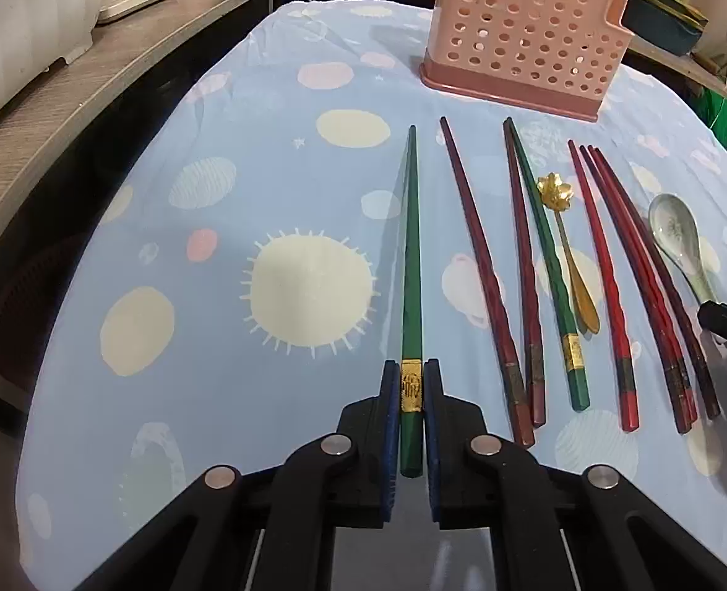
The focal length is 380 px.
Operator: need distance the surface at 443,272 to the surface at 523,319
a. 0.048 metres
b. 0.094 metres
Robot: a
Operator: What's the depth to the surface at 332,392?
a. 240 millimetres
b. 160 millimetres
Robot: b
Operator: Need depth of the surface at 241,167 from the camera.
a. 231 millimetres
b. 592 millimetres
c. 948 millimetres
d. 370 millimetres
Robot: a
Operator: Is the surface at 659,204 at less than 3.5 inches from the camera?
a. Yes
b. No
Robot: b
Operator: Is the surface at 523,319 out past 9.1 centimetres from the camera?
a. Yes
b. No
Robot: a
